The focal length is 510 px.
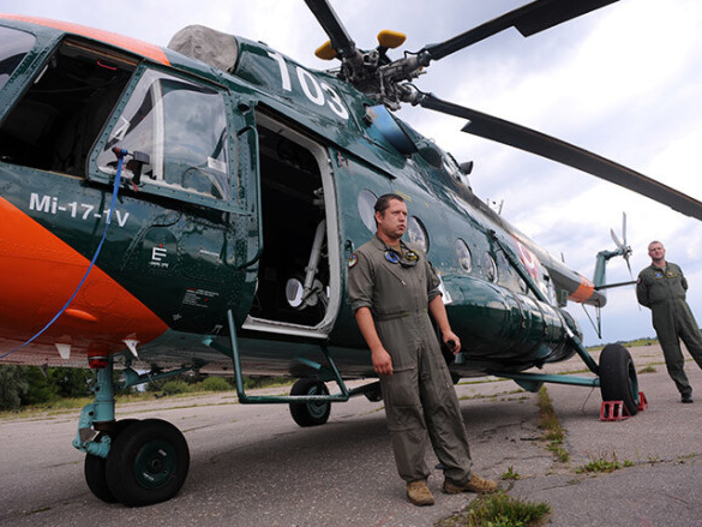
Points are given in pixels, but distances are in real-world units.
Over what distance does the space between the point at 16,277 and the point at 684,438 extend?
4228 millimetres

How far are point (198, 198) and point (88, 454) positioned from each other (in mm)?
1750

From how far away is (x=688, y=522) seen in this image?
1887 millimetres

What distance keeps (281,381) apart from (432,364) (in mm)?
23170

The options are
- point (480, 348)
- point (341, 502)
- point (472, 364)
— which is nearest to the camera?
point (341, 502)

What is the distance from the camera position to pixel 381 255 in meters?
3.00

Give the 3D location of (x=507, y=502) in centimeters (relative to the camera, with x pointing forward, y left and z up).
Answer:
(215, -66, -102)

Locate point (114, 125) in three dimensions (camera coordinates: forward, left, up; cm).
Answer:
(263, 123, 72)

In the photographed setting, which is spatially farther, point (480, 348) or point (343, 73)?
point (343, 73)

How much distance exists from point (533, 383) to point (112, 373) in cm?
512

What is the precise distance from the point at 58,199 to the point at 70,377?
1120 inches

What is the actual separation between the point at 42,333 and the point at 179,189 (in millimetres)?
992

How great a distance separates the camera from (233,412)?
10435 millimetres

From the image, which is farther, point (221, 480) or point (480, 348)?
point (480, 348)

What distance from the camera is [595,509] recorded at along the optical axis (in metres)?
2.14

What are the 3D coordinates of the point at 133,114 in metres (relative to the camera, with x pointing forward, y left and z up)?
(2.74, 1.18, 0.81)

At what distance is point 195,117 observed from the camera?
3.02 meters

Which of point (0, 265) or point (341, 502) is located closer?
point (0, 265)

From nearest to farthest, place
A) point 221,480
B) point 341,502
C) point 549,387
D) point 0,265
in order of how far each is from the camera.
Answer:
point 0,265
point 341,502
point 221,480
point 549,387

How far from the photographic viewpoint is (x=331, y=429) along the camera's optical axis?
21.1ft

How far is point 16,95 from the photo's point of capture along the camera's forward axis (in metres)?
2.40

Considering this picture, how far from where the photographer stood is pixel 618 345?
5.68 metres

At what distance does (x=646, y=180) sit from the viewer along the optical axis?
691cm
